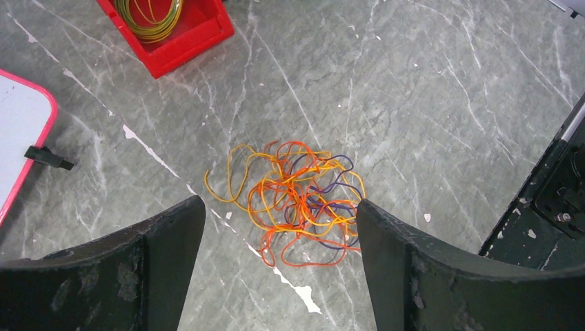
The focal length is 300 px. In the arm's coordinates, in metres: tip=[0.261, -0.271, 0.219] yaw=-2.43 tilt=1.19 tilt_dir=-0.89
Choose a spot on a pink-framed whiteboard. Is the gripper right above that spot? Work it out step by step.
Pink-framed whiteboard: at (29, 112)
Where the gripper would land: (273, 235)
Gap right in the picture ≈ -0.260 m
Gap up in the picture ≈ 0.116 m
Picture right, in the arm's axes = (cos(yaw), sin(yaw)) = (cos(-2.43), sin(-2.43)) = (-0.757, -0.653)
Picture up, in the arm's axes = (-sin(yaw), cos(yaw)) = (0.653, -0.757)
Move = gap right * picture right + gap up * picture up = -0.260 * (-0.757, -0.653) + 0.116 * (0.653, -0.757) = (0.273, 0.082) m
New position = tip + move = (0.261, -0.271) + (0.273, 0.082) = (0.534, -0.189) m
Distance to move = sqrt(0.273^2 + 0.082^2) = 0.285 m
Lined up (within 0.02 m)? 0.285 >= 0.02, so no
